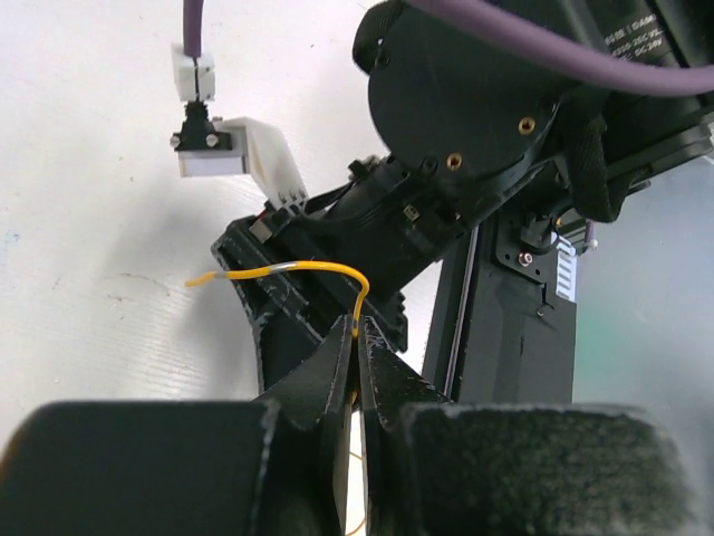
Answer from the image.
How far does the surface at column 503, row 29 sit from the surface at column 117, row 174 in centimeters? Round it. Just the number. -> 28
Estimate how far the surface at column 96, row 123 lies from the surface at column 343, row 336 in the physical scene. I need it in centimeters. Round it. Just the number. -> 29
The surface at column 96, row 123 and the surface at column 503, row 29: which one is nearer to the camera? -> surface at column 503, row 29
Which is more close to camera, the surface at column 343, row 336 or the surface at column 117, row 174? -> surface at column 343, row 336
What's the depth of the surface at column 520, row 36 in this frame in centimeters? Round it. Just the number. -> 12
From the camera's point of view, is the surface at column 162, row 180 or the surface at column 334, row 245 farther away? -> surface at column 162, row 180
